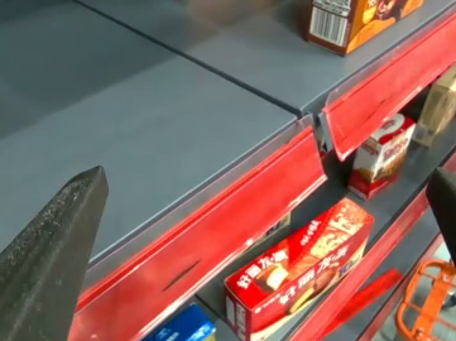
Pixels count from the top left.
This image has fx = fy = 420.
I need the length of the red box at (281, 282). I need it in inches. Number only.
10.1
depth of the red box at (281, 282)
I need it in inches. Number only.
21.7
please estimate depth for the grey shelf board at (233, 28)
I need it in inches. Number only.
13.6
